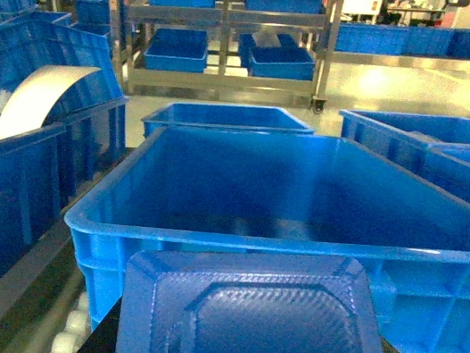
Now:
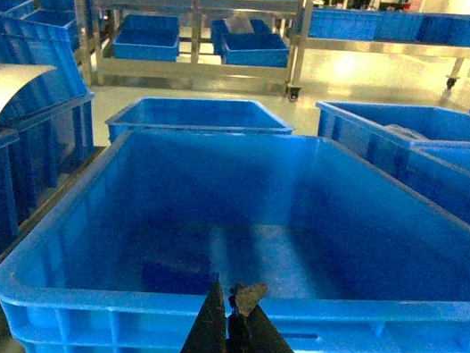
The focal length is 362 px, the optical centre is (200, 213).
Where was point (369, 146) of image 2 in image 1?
[389, 149]
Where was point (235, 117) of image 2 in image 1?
[260, 123]
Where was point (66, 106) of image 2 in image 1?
[104, 107]
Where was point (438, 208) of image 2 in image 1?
[444, 192]
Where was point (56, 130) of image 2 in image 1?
[95, 129]
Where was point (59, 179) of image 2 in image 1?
[94, 174]
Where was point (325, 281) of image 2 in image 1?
hidden
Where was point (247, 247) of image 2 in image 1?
[268, 237]
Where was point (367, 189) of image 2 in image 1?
[382, 181]
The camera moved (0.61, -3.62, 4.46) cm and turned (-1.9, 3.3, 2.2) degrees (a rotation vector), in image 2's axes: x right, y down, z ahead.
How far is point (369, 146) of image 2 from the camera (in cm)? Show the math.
In image 1: (389, 149)
Lens distortion: small
Corrected for the turn = (389, 149) rotated by (1.9, -3.3, -2.2) degrees = (362, 132)
Shift in y = 132 - 146 = -14 px
Pixels from centre = 132 - 213 = -81 px
Depth = (focal length * move down - pixels from centre * move ahead) / shift = (362 * (-3.62) - (-81) * 4.46) / (-14) = (-1310.44 - (-361.26)) / (-14) = -949.18 / (-14) = 67.8 cm
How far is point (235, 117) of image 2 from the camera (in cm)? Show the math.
In image 1: (260, 123)
Lens distortion: small
Corrected for the turn = (260, 123) rotated by (1.9, -3.3, -2.2) degrees = (235, 109)
Shift in y = 109 - 117 = -8 px, too small to triangulate
Estimated depth: about 96.8 cm
